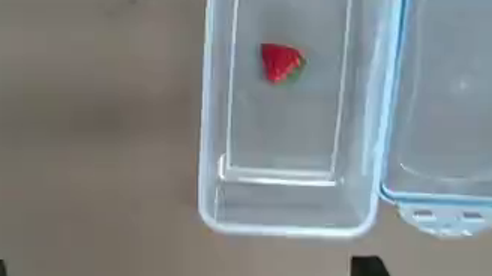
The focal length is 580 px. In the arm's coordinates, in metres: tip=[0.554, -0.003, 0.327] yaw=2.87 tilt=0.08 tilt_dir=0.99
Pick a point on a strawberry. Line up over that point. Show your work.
Strawberry: at (282, 63)
Going straight down, the gripper lands at: (217, 46)
Offset right in the image: about 0.053 m
Offset up in the image: about -0.011 m
Image right, in the arm's axes = (cos(yaw), sin(yaw)) = (cos(2.87), sin(2.87)) = (-0.963, 0.268)
Image up, in the arm's axes = (-sin(yaw), cos(yaw)) = (-0.268, -0.963)
Move = offset right * image right + offset up * image up = 0.053 * (-0.963, 0.268) + (-0.011) * (-0.268, -0.963) = (-0.048, 0.025) m
Goal = tip + move = (0.554, -0.003) + (-0.048, 0.025) = (0.506, 0.022) m
Length of the move = sqrt((-0.048)^2 + 0.025^2) = 0.054 m
Lined up before the move (within 0.02 m)? 0.054 >= 0.02, so no
